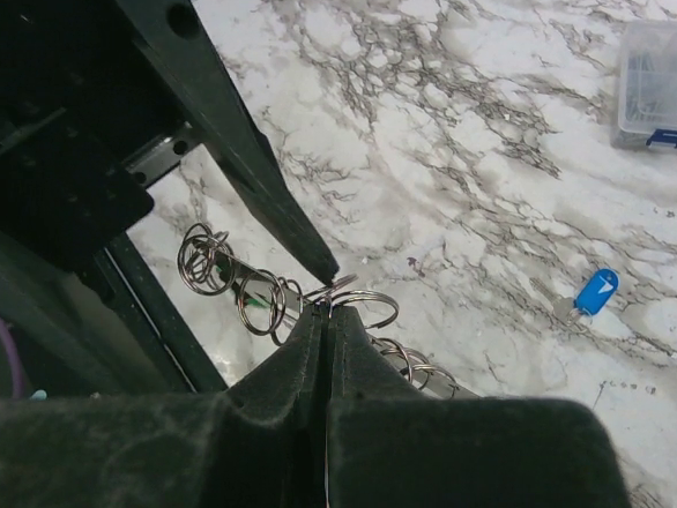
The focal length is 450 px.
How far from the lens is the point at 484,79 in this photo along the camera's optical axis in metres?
0.509

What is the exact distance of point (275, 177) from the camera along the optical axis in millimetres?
131

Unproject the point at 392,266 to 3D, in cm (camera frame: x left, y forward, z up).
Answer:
(-5.2, 44.0, -1.2)

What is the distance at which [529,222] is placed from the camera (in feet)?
1.417

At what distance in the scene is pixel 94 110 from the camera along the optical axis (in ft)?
0.477

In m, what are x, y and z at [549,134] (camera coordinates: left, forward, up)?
(-0.221, 0.465, 0.125)

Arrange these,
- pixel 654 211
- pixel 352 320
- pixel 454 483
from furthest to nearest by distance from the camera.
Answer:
1. pixel 654 211
2. pixel 352 320
3. pixel 454 483

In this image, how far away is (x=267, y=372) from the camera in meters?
0.089

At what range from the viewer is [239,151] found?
0.128 metres

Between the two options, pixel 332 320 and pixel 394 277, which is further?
pixel 394 277

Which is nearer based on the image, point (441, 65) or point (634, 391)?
point (634, 391)

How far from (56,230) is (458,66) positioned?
0.486m

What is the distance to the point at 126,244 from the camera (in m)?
0.514

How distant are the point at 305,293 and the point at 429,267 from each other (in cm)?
12.2

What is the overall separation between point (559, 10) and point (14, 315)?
0.621 metres

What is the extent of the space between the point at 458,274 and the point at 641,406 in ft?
0.600

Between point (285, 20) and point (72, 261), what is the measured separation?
0.548 m

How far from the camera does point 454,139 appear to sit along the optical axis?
1.589ft

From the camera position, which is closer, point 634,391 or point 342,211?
point 634,391

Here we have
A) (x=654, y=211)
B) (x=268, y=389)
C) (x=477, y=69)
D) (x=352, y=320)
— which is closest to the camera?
(x=268, y=389)

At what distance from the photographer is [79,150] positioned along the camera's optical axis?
146 millimetres

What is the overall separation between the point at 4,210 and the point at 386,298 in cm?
32.1

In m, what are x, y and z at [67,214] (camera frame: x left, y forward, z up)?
(0.091, 0.154, 0.013)
